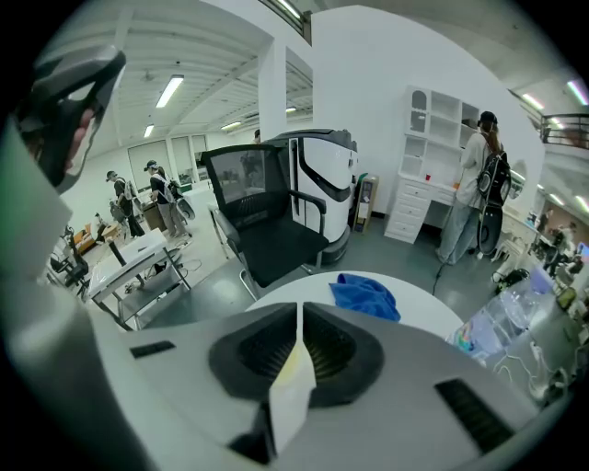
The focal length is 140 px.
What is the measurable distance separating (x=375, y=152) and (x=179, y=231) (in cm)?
367.3

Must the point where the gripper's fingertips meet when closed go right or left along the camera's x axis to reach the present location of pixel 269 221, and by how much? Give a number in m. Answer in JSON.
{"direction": "left", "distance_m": 0.219}

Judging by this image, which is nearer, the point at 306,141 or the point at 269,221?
the point at 306,141

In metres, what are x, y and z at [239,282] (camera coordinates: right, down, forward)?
(-0.531, 0.434, 1.124)

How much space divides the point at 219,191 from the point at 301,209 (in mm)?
567

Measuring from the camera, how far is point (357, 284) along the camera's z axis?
0.796 feet

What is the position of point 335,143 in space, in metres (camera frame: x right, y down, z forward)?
(0.224, -0.568, 0.771)

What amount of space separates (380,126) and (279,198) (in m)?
1.760

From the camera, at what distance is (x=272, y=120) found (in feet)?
4.072

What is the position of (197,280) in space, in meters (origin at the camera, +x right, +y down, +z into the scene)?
(-1.169, 0.530, 1.323)

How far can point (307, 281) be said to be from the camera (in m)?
0.295

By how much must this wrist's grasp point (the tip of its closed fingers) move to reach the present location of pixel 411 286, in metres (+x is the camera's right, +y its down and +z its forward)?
(0.263, 0.068, 0.148)

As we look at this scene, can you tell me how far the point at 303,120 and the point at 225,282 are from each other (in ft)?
16.247

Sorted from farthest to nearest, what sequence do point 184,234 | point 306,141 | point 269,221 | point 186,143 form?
1. point 186,143
2. point 184,234
3. point 269,221
4. point 306,141

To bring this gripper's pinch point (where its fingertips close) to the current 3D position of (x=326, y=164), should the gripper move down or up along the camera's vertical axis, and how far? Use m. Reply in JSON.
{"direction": "up", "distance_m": 0.501}

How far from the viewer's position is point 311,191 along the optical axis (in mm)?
926

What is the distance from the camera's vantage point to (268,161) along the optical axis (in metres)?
0.863

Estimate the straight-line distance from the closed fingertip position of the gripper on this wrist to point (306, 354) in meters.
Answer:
0.147

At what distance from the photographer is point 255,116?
3840 millimetres

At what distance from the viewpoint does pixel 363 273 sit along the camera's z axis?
0.992 ft

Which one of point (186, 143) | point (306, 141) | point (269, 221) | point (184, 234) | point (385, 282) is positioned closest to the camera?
point (385, 282)

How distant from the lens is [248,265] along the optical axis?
637mm

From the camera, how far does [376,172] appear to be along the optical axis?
68.83 inches

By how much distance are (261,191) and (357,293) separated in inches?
32.46

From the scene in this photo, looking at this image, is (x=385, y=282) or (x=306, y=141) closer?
(x=385, y=282)

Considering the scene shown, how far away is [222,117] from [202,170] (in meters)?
2.380

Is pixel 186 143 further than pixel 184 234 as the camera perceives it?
Yes
